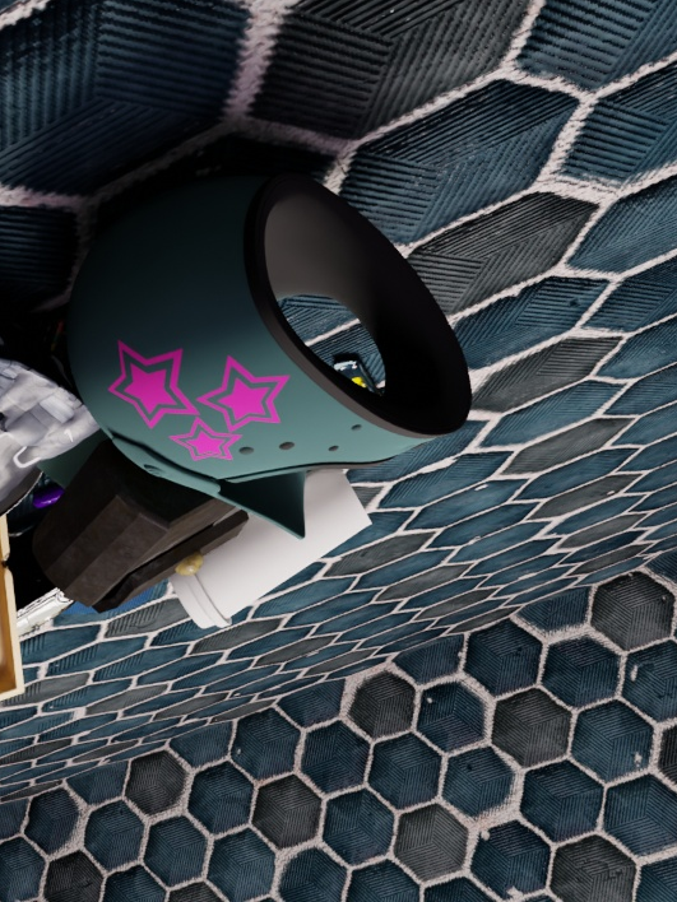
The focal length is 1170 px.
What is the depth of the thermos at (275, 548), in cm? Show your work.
Edge pixels: (183, 607), (352, 487)
Real size across the line of sight ≈ 23.2 cm
Apparent size = √((352 - 183)² + (607 - 487)²) = 207 px
Depth = focal length · real size / apparent size = 1170 · 23.2 / 207 = 131.1 cm
